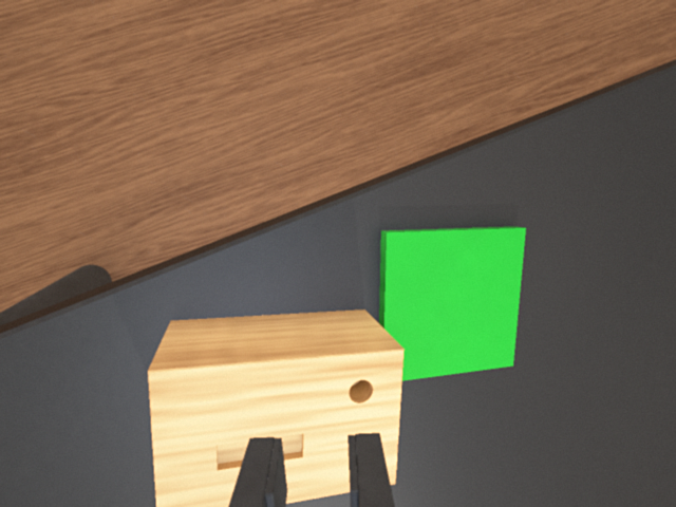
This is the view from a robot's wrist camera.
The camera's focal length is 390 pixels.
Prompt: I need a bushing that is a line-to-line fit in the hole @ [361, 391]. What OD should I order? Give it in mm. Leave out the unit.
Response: 10

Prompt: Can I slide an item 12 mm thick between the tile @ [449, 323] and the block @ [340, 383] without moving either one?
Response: no

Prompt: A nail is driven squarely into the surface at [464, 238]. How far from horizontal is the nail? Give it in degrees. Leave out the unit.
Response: 90

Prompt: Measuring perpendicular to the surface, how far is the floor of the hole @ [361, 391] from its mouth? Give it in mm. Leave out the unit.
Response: 15

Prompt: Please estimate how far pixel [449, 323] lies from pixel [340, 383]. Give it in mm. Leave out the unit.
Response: 86

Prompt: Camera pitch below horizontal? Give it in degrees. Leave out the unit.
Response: 72

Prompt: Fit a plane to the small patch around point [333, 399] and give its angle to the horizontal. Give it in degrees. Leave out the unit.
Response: 0

